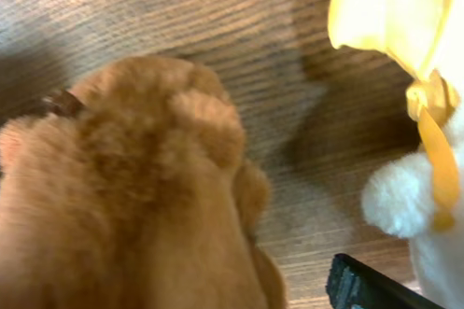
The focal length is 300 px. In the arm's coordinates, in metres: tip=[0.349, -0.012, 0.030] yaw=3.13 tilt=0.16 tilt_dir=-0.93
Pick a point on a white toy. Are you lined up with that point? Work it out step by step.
White toy: at (426, 24)
Spot straight below the gripper: (201, 204)
Gap right in the image: about 0.061 m
Gap up in the image: about 0.071 m
Image right, in the arm's axes = (cos(yaw), sin(yaw)) = (cos(3.13), sin(3.13)) = (-1.000, 0.012)
Image up, in the arm's axes = (-sin(yaw), cos(yaw)) = (-0.012, -1.000)
Move = gap right * image right + gap up * image up = 0.061 * (-1.000, 0.012) + 0.071 * (-0.012, -1.000) = (-0.062, -0.070) m
New position = tip + move = (0.349, -0.012) + (-0.062, -0.070) = (0.287, -0.082) m
Length of the move = sqrt((-0.062)^2 + (-0.070)^2) = 0.094 m
Lined up (within 0.02 m)? 0.094 >= 0.02, so no
